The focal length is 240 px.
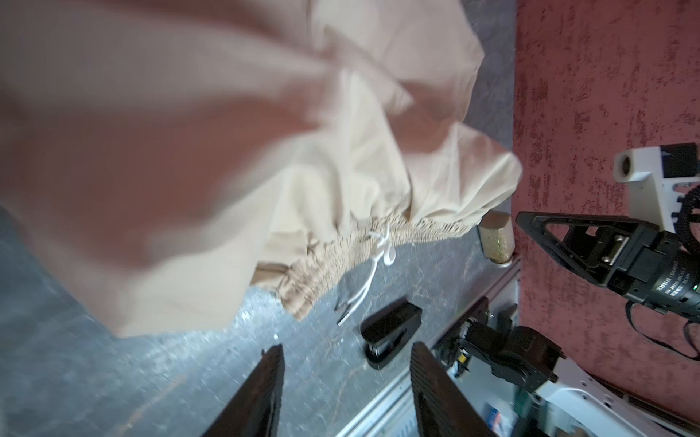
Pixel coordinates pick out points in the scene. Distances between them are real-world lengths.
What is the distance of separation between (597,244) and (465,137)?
16.1 cm

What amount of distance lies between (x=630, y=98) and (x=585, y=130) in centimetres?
7.5

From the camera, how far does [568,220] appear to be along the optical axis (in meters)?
0.256

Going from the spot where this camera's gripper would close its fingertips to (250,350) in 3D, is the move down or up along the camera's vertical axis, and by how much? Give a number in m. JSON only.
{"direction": "down", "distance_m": 0.075}

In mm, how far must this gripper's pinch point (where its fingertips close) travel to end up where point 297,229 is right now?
149

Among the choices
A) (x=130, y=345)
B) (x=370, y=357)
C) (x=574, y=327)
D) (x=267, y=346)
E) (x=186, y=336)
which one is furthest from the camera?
(x=574, y=327)

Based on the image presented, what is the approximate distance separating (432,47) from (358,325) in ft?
1.267

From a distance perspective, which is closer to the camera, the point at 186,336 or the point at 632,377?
the point at 186,336

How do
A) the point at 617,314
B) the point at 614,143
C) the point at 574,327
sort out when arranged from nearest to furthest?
the point at 614,143 → the point at 617,314 → the point at 574,327

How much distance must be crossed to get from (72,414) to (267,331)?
0.139 meters

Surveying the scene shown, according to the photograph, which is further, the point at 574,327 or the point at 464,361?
the point at 574,327

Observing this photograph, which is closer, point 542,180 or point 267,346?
point 267,346

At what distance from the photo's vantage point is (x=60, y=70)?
0.493ft

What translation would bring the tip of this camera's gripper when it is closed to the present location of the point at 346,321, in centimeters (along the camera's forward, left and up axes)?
(22.8, 0.0, -7.7)

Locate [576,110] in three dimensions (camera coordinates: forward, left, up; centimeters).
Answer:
(52.8, -49.3, 21.4)

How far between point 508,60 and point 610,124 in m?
0.235

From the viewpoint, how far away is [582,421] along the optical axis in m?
0.385

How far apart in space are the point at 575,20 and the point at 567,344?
0.729 meters

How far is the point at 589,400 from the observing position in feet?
1.206

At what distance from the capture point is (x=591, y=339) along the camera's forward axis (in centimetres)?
62.2

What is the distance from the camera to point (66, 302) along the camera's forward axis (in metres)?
0.165

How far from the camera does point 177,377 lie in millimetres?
210

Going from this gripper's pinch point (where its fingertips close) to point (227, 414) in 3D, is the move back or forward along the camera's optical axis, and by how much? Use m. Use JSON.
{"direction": "back", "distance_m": 0.031}

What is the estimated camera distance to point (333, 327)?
0.309m

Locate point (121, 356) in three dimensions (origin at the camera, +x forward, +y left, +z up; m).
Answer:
(0.186, 0.172, -0.099)

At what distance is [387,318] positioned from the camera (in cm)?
35.7

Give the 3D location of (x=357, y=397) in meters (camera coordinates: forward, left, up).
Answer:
(0.350, -0.014, -0.241)
